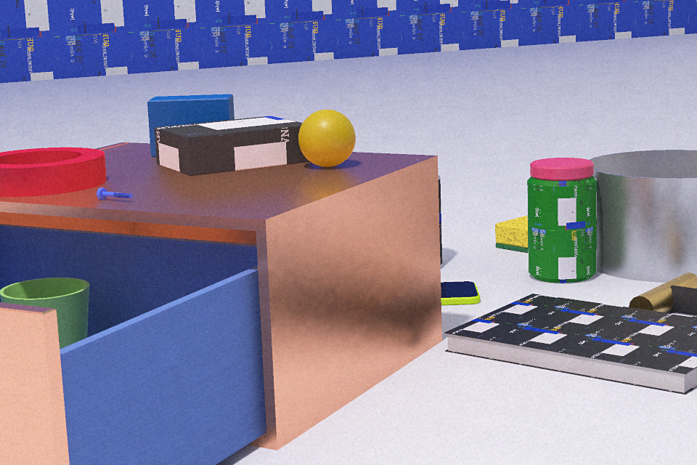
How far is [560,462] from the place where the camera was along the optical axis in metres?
0.98

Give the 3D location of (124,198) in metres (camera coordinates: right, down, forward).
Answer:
(-0.181, -0.027, 1.099)

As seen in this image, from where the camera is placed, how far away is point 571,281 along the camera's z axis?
1486 mm

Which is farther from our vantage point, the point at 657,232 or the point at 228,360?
the point at 657,232

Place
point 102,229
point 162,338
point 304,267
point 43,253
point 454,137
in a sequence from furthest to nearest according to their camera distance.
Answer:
point 454,137, point 102,229, point 43,253, point 304,267, point 162,338

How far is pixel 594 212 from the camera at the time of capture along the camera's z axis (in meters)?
1.49

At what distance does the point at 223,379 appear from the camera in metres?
0.98

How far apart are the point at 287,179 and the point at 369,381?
0.19m

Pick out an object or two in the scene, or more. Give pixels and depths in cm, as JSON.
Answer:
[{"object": "box", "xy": [229, 145], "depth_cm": 120.8}]

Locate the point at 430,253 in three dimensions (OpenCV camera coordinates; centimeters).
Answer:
(7.6, 1.9, 125.4)

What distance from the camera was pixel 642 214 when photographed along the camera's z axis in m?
1.47

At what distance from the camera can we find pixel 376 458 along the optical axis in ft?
3.30

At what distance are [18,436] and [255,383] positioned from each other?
23.4 cm

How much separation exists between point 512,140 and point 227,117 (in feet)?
4.31

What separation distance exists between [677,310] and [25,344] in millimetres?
752

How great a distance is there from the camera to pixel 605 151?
7.789ft

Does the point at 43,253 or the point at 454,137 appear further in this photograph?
the point at 454,137

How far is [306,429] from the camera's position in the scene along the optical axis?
106.5cm
